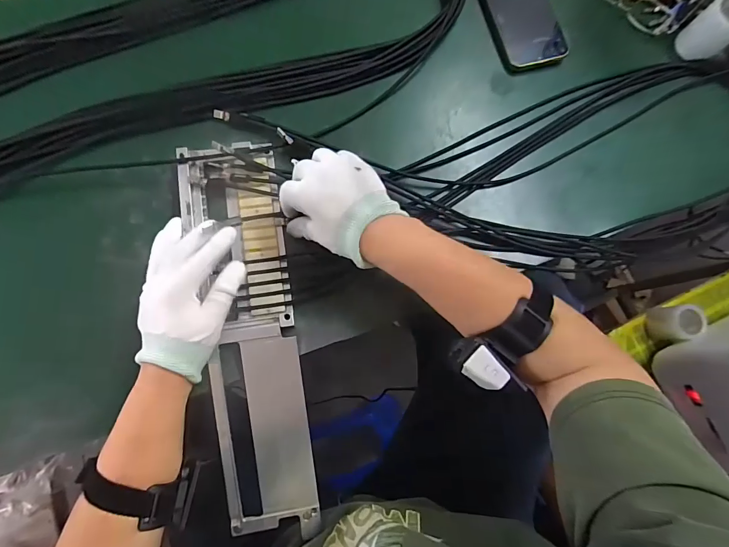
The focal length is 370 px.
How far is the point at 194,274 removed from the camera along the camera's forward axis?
0.33 metres

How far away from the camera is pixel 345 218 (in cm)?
32.0

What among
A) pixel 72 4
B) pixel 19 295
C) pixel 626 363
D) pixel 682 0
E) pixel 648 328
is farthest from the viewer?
pixel 648 328

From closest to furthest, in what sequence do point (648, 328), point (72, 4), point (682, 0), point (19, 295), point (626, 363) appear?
point (626, 363) < point (19, 295) < point (72, 4) < point (682, 0) < point (648, 328)

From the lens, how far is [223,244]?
34.9 cm

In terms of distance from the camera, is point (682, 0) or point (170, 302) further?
point (682, 0)

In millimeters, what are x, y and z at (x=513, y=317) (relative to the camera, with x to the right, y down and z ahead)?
(124, 38, 317)

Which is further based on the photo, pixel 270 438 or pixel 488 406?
pixel 488 406

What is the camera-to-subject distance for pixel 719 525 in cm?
19.1

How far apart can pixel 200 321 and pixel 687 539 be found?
1.131 ft

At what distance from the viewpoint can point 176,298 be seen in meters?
0.31

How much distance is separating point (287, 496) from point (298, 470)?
0.093 ft

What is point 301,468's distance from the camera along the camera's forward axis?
14.21 inches

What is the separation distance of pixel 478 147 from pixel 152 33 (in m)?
0.40

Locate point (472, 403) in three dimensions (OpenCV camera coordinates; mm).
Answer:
(128, 156, 441)

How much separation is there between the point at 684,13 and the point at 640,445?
54.5cm

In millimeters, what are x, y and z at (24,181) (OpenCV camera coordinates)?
(-358, -96, 378)

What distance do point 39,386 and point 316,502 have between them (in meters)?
0.29

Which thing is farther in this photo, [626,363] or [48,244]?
[48,244]

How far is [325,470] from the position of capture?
90.9 centimetres

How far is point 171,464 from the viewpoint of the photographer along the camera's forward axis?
312 mm

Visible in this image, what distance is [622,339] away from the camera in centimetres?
60.6

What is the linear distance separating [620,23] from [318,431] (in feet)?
3.12
